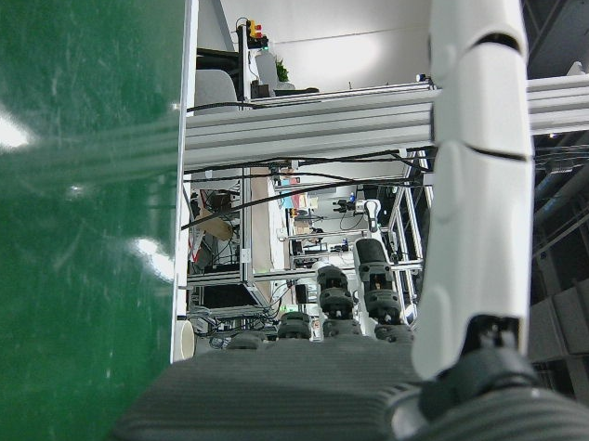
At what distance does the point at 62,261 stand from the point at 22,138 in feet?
0.167

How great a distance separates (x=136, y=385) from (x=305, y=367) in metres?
0.181

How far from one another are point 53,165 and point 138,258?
0.091 meters

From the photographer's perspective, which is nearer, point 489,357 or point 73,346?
point 489,357

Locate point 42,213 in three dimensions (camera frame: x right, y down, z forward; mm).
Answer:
(-98, -3, 167)

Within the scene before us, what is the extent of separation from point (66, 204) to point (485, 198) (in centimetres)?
17.5

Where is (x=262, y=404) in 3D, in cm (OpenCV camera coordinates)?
(-0.5, 3.1, 7.2)

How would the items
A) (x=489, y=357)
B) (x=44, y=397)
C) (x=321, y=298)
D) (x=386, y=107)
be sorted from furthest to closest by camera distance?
(x=386, y=107)
(x=321, y=298)
(x=44, y=397)
(x=489, y=357)

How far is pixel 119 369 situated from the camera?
220mm

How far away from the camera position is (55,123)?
0.182 m

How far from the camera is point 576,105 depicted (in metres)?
0.481

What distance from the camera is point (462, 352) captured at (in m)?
0.063

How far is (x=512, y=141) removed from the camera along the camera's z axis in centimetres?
7.6

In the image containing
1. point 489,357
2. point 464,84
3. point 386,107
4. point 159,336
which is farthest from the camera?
point 386,107

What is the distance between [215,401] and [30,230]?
124mm

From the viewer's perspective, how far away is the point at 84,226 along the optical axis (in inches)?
7.75

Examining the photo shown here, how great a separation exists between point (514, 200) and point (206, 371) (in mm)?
62

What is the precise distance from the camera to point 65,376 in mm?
172

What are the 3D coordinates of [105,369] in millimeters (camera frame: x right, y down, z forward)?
(-91, 71, 206)

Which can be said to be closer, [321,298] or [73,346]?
[73,346]

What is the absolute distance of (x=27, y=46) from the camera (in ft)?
0.548

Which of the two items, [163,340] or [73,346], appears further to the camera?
[163,340]

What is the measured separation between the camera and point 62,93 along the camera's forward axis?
18.9 centimetres
